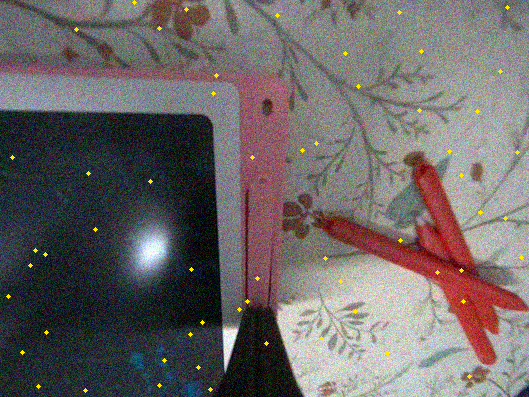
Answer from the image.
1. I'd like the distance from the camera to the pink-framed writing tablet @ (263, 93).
approx. 6.9 cm
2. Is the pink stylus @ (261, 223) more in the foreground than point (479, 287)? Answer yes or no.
yes
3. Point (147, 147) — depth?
approx. 6.8 cm
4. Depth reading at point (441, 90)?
approx. 8.0 cm
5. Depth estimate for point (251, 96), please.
approx. 6.9 cm
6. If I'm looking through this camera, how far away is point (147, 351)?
approx. 9.5 cm
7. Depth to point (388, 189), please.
approx. 9.1 cm
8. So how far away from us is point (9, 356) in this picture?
approx. 8.8 cm
